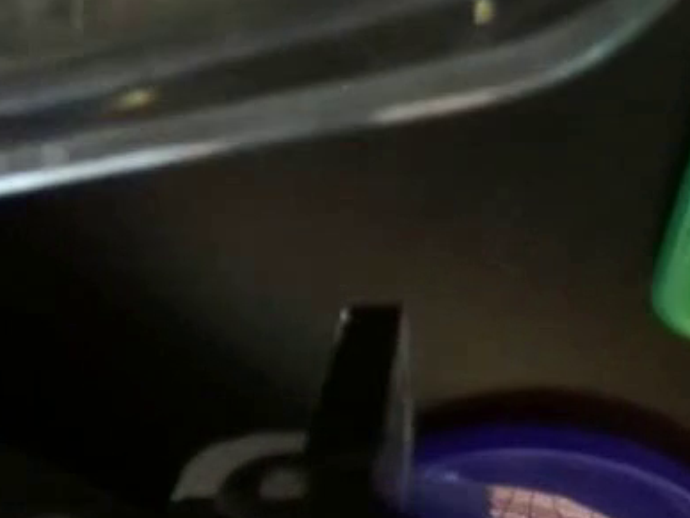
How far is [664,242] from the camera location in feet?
0.69

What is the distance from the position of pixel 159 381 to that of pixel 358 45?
6.04 inches

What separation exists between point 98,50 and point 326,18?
0.071ft

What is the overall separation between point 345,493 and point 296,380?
5.20 inches

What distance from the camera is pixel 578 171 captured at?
20.3 cm

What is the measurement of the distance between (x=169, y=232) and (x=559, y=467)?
85 millimetres

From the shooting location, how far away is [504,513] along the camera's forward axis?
0.26 meters

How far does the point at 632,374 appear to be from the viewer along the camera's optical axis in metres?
0.23

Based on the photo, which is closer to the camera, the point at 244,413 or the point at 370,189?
the point at 370,189

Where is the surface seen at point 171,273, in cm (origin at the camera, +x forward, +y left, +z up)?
(23.2, 2.9, -0.2)

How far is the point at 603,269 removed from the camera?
0.713 ft

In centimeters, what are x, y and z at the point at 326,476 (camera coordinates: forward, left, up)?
(11.9, 0.1, -1.9)

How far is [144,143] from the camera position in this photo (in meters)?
0.12

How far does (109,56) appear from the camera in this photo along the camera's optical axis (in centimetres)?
11.7

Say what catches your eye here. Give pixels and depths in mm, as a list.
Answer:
- round purple lid [582,513]: 258 mm

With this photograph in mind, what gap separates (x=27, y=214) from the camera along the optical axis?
22.7 cm
